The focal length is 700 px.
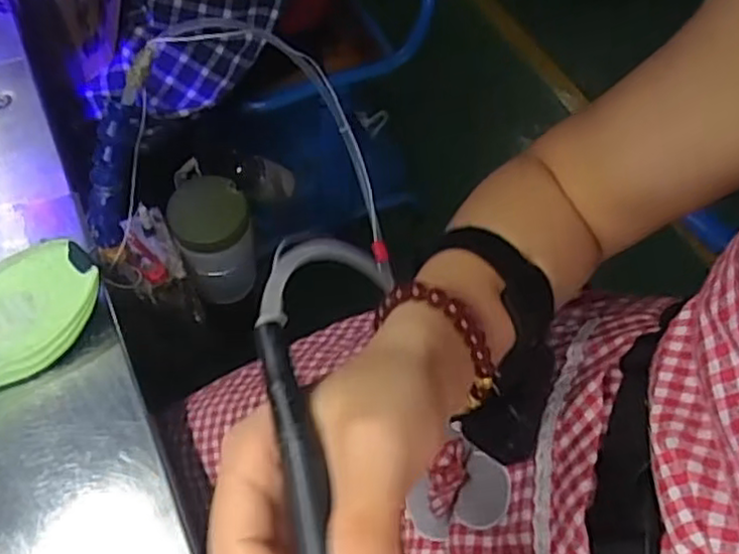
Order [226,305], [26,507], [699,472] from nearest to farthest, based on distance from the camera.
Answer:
1. [699,472]
2. [26,507]
3. [226,305]

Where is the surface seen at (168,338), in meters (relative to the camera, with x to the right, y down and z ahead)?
(-0.219, 0.067, 0.755)

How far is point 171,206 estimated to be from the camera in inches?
25.63

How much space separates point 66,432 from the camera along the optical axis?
0.51 meters

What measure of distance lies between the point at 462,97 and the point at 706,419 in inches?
51.09

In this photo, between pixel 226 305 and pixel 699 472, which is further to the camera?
pixel 226 305

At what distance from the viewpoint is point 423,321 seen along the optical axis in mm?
272

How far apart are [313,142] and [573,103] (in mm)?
784

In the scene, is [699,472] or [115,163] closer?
[699,472]

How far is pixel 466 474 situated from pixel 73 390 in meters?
0.30

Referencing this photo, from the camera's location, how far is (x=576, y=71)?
1.74 m

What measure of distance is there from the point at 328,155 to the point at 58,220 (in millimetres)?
719

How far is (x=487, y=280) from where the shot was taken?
310mm

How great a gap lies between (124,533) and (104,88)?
2.141 ft

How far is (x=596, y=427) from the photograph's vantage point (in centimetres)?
36.2

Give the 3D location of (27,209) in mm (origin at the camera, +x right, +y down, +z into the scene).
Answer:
(-308, -62, 617)

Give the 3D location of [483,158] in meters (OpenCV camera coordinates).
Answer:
(0.261, -0.275, 1.618)

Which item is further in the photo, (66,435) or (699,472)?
(66,435)

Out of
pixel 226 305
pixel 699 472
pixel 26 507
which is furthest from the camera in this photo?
pixel 226 305

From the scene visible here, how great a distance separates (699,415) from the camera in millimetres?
319

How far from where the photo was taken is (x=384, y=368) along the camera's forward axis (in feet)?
0.78

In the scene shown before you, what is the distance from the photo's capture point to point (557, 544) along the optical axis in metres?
0.35

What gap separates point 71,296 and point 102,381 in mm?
70
